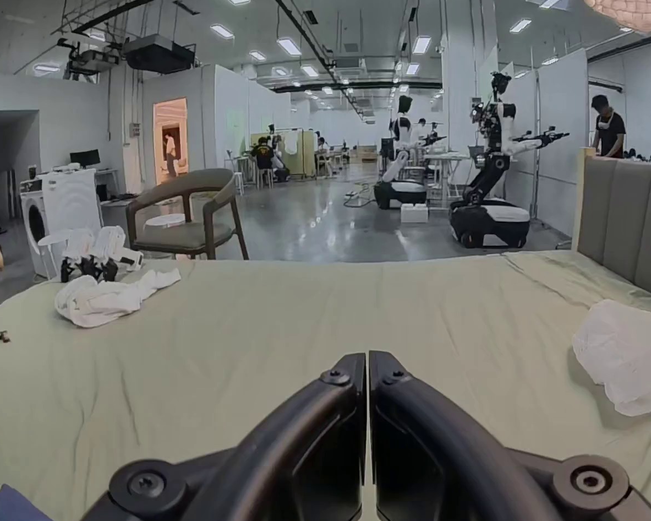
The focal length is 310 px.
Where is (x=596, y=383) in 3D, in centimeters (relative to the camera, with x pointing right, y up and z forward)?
(43.3, -22.6, 36.1)

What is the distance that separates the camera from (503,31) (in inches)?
198.41

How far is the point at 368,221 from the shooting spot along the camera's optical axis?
145.24 inches

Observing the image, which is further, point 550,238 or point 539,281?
point 550,238

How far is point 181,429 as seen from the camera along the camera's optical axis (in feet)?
1.326

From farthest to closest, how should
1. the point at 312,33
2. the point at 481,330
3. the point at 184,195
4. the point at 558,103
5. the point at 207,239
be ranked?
the point at 312,33 → the point at 558,103 → the point at 184,195 → the point at 207,239 → the point at 481,330

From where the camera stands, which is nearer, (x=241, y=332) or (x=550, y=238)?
(x=241, y=332)

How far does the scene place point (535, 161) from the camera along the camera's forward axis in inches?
109.90

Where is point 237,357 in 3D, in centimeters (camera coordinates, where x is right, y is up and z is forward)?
(-17.2, -18.8, 57.8)

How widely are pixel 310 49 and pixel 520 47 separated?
5345 mm

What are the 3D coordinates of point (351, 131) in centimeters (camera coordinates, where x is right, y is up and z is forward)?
(56.6, 297.7, 683.1)

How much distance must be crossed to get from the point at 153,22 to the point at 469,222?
7631mm

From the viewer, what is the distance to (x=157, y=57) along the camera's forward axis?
533.0cm

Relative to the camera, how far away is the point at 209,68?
6.020 metres

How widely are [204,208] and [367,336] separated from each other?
107.1 cm

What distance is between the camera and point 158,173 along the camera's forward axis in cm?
690.5

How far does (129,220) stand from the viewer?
1546 millimetres

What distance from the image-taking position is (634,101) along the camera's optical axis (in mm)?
4329

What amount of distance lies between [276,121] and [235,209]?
20.279 feet

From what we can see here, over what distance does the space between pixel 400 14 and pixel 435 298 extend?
7.888 metres

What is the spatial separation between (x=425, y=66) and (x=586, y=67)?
5597 millimetres

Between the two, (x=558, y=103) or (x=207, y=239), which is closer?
(x=207, y=239)

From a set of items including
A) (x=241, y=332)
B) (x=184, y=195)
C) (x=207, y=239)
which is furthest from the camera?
(x=184, y=195)
